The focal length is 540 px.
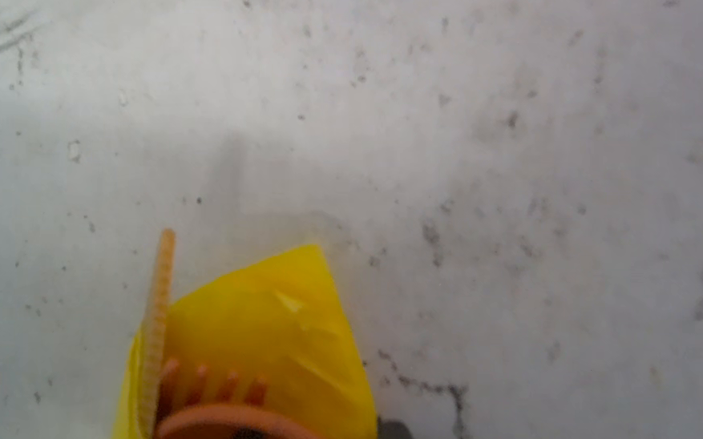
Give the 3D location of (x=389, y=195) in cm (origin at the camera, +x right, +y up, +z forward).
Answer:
(0.6, 0.5, 9.5)

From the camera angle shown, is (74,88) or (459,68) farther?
(74,88)

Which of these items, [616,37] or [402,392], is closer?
[616,37]

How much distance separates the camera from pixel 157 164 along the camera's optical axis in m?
0.107

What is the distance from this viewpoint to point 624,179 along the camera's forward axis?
3.29 inches

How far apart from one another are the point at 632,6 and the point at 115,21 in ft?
0.305

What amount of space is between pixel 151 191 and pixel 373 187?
0.047 m

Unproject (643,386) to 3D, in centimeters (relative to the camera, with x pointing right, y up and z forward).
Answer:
(4.4, -2.3, 9.0)

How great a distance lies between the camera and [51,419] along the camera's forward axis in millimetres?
131

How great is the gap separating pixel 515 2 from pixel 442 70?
0.048 ft

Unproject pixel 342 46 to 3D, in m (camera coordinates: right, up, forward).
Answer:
(-0.002, 0.029, 0.091)

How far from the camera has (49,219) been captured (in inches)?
4.69

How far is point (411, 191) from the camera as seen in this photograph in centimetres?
9.3

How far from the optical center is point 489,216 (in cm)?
9.1

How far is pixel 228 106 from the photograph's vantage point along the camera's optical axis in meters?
0.100

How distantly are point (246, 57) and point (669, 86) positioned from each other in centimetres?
6.8

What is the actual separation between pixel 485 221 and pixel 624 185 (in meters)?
0.021

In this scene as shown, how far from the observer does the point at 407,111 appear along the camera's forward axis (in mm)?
90

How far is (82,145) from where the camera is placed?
0.112 metres
